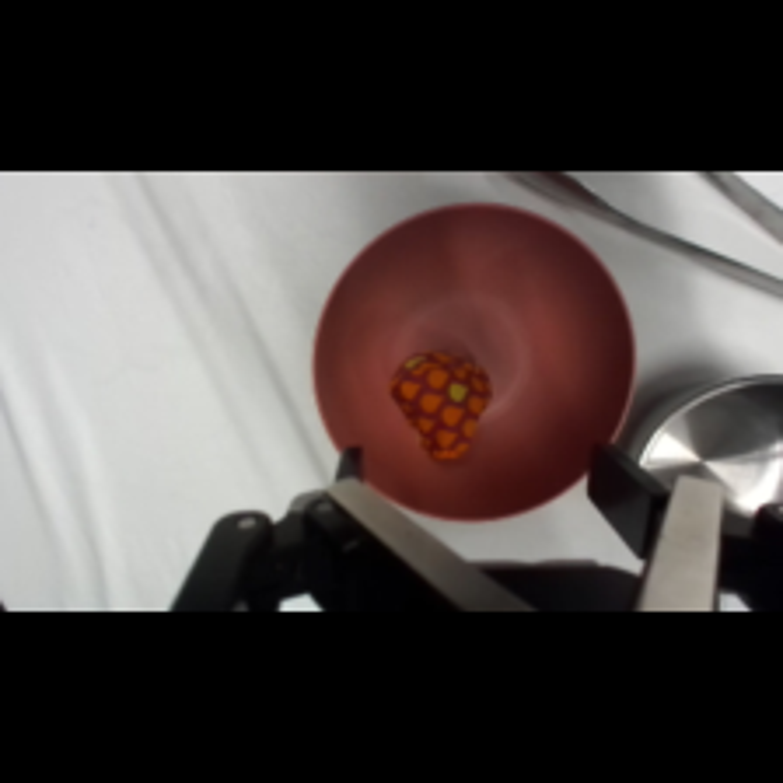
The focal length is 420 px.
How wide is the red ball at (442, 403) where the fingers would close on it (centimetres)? Close to 5.8 centimetres.
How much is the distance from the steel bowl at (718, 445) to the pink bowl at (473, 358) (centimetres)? roughly 17.0 centimetres
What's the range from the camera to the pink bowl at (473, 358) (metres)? 0.285 metres, roughly.
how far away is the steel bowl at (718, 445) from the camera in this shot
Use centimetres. Close to 27.8 centimetres.
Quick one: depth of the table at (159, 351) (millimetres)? 308 millimetres from the camera.
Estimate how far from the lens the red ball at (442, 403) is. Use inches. It's about 10.9 inches away.
